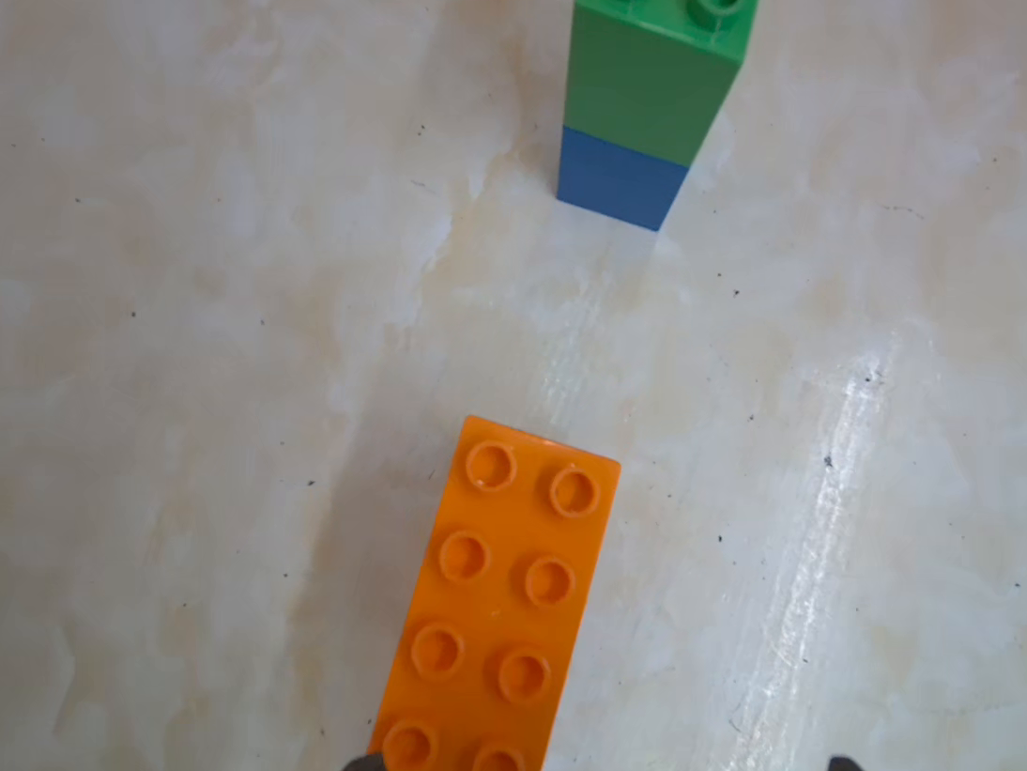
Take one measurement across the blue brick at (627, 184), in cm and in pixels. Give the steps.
Actual span ≈ 3.1 cm
Opposite edges: (560, 162), (673, 200)
Span in the image = √((673 - 560)² + (200 - 162)²) = 119 px
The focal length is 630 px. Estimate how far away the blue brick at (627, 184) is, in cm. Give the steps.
Distance = focal length × actual span / span in the image = 630 × 3.1 / 119 = 16.4 cm
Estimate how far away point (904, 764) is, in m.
0.185
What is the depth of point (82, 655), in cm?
16.3
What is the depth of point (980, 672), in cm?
18.9
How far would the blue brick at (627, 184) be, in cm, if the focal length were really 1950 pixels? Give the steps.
Distance = focal length × actual span / span in the image = 1950 × 3.1 / 119 = 50.8 cm
